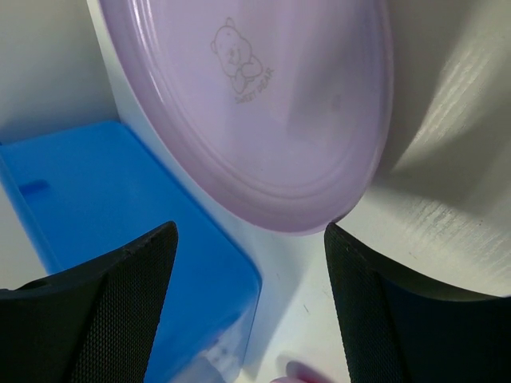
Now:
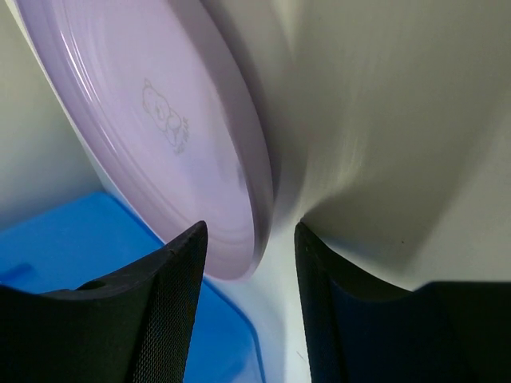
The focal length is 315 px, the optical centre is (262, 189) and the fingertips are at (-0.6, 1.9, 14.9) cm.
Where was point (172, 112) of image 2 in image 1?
[254, 59]
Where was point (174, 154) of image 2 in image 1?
[235, 102]
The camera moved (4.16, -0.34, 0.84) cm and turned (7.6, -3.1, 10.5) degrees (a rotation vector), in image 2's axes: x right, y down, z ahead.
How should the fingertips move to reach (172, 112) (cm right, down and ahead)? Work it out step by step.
Match in image 1: (254, 59)
Lens distortion: small
With the camera's turn undone = (254, 59) rotated by (-7.6, 3.1, -10.5) degrees = (252, 107)
Shift in x = 252 - 172 = 80 px
Pixels from centre = 252 - 262 = -10 px
Depth = (focal length × move right - pixels from centre × move ahead) / shift = (315 × 4.16 - (-10) × 0.84) / 80 = (1310.4 - (-8.4)) / 80 = 1318.8 / 80 = 16.5 cm
Right of the camera = (x - centre x) × depth / focal length = (172 - 262) × 16.5 / 315 = -4.7 cm
Down from the camera = (y - centre y) × depth / focal length = (112 - 189) × 16.5 / 315 = -4.0 cm
From the fingertips = (right, down, depth) - fingertips = (-4.7, -4.0, 16.5) - (-0.6, 1.9, 14.9) = (-4.1, -5.9, 1.6) cm
Between the fingers? no
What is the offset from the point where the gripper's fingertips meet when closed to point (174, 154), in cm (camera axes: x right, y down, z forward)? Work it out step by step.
Match in image 1: (235, 102)
Lens distortion: small
With the camera's turn undone = (235, 102) rotated by (-7.6, 3.1, -10.5) degrees = (241, 150)
Shift in x = 241 - 174 = 67 px
Pixels from centre = 241 - 262 = -21 px
Depth = (focal length × move right - pixels from centre × move ahead) / shift = (315 × 4.16 - (-21) × 0.84) / 67 = (1310.4 - (-17.64)) / 67 = 1328.04 / 67 = 19.8 cm
Right of the camera = (x - centre x) × depth / focal length = (174 - 262) × 19.8 / 315 = -5.5 cm
Down from the camera = (y - centre y) × depth / focal length = (154 - 189) × 19.8 / 315 = -2.2 cm
From the fingertips = (right, down, depth) - fingertips = (-5.5, -2.2, 19.8) - (-0.6, 1.9, 14.9) = (-4.9, -4.1, 4.9) cm
Between the fingers? no
